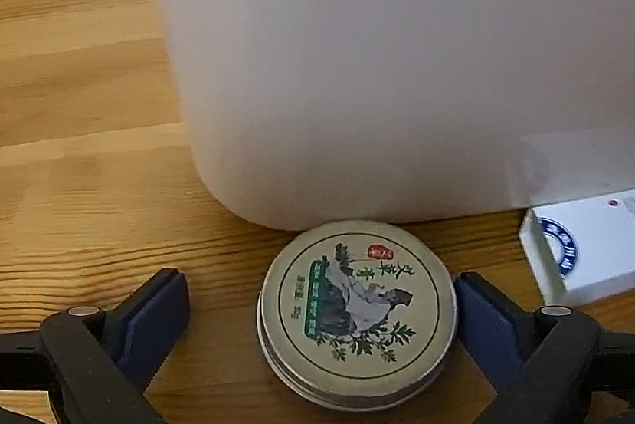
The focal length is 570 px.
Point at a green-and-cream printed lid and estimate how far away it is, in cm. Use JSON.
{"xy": [358, 313], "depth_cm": 13.3}
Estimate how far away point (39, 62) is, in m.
0.21
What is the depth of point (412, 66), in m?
0.11
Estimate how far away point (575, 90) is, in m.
0.12
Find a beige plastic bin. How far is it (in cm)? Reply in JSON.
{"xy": [396, 39], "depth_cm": 10.0}
